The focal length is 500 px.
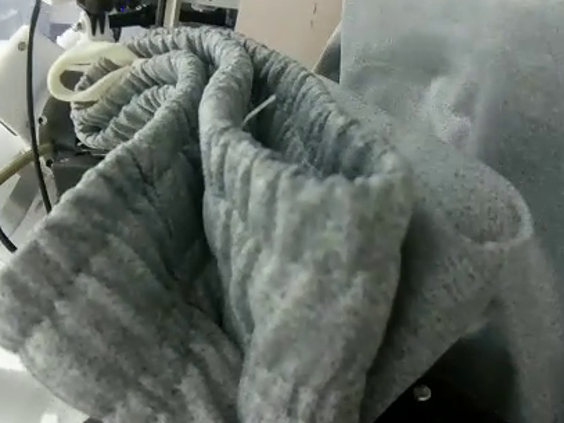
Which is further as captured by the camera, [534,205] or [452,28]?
[452,28]

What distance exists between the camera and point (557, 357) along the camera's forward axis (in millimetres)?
159

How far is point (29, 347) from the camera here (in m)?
0.088

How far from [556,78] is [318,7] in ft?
0.894

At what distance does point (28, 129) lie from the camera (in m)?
0.289

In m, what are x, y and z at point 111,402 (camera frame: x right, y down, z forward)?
(-0.034, 0.039, 0.092)

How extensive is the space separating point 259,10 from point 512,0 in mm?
447

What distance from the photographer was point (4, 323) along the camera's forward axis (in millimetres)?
87

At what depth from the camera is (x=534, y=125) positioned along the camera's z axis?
17.7cm

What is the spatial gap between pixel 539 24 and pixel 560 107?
36 millimetres

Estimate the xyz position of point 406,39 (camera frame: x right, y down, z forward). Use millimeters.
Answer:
(68, -94, 258)

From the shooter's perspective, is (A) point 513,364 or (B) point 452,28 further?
(B) point 452,28

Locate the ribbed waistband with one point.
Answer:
(257,248)

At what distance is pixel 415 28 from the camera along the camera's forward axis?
0.823 ft

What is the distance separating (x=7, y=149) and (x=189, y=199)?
263 mm

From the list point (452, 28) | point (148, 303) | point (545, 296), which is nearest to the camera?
point (148, 303)

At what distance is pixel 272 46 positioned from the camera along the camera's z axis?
52.2 cm

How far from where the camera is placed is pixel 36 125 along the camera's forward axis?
0.954 feet
